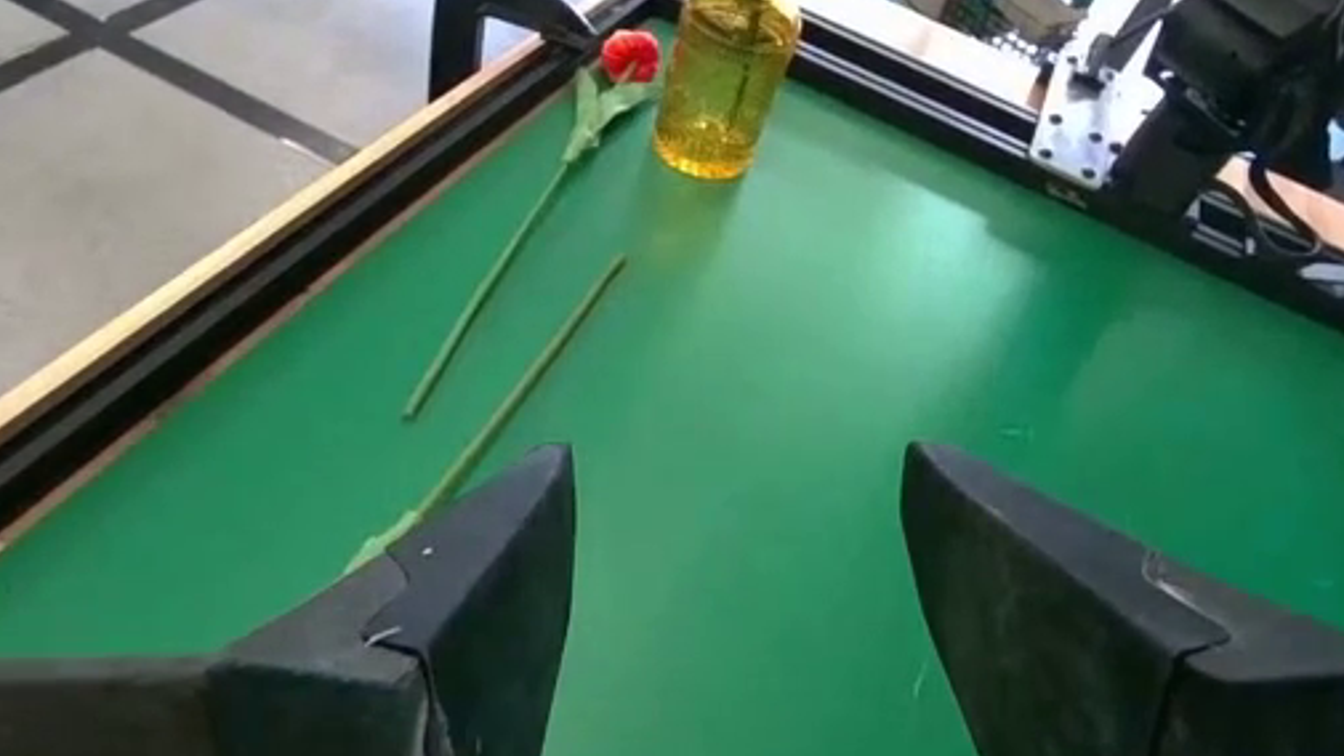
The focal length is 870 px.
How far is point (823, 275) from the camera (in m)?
0.468
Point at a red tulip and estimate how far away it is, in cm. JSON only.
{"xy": [632, 46], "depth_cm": 52.5}
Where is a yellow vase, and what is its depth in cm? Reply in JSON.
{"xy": [738, 33], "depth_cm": 45.3}
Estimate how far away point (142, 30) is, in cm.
184.1
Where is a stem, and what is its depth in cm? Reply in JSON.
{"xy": [520, 238], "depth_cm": 42.9}
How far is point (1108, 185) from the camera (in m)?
0.560
